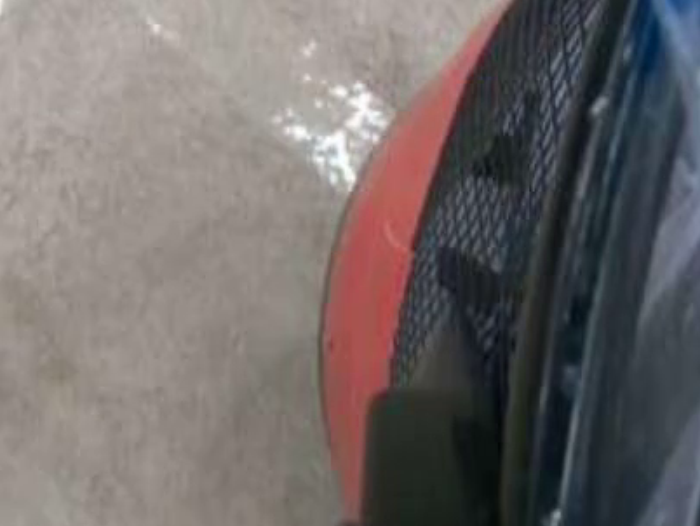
Distance of point (39,194) from camera < 20 cm? Answer: no
Has point (387,429) got more than 5 cm of space between it and the camera? Answer: yes
depth from camera for point (272,91)
A rough figure will do. Reply in plain English. Answer: It's 44 cm away.
Give me the range from the camera to point (115,389). A rough figure will do. Reply in plain English. Answer: 40 cm or so.
Let me know the depth of point (202,141). A rough figure will do. Reply in plain English. Answer: I'd estimate 43 cm.
How far do you reckon point (387,429) is from point (331,82)? A rough figure will do. Reply in plain English. Answer: They're about 33 cm apart.
What is the depth value of point (42,232)? A rough figure will do. Reply in plain English. Answer: About 41 cm from the camera.
